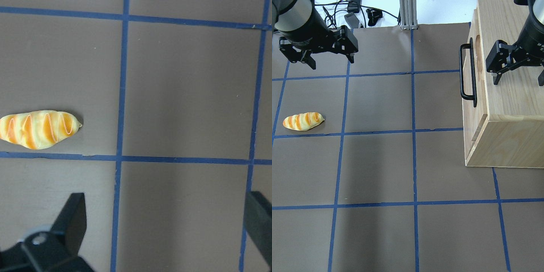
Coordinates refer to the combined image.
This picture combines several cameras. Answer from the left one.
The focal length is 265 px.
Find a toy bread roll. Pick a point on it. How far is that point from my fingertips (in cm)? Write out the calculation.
Where the fingertips would meet: at (164, 199), depth ≈ 15.9 cm
Toy bread roll: at (37, 129), depth ≈ 41.6 cm
Ahead = object depth - fingertip depth = 41.6 - 15.9 = 25.7 cm
Right of the fingertips ≈ -18.1 cm
Down from the fingertips ≈ -4.7 cm
Straight-line distance = √(ahead² + right² + down²) = √(25.7² + (-18.1)² + (-4.7)²) = 31.8 cm
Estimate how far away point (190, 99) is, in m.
0.467
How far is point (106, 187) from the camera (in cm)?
47.0
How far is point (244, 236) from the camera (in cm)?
49.5
